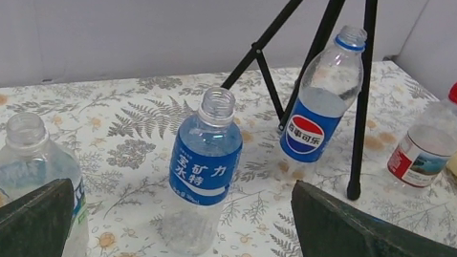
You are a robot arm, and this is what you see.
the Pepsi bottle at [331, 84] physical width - 5.7 cm
